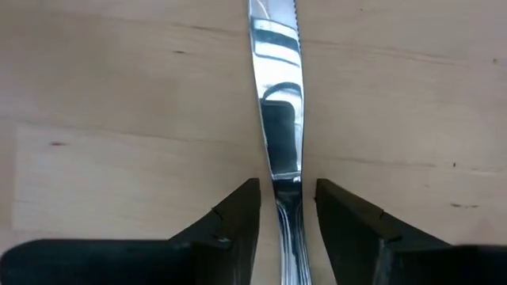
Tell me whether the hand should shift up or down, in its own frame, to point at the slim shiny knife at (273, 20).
up

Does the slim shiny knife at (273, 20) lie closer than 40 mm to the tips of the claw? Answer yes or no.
no

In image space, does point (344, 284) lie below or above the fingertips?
below

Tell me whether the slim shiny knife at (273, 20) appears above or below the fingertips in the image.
above

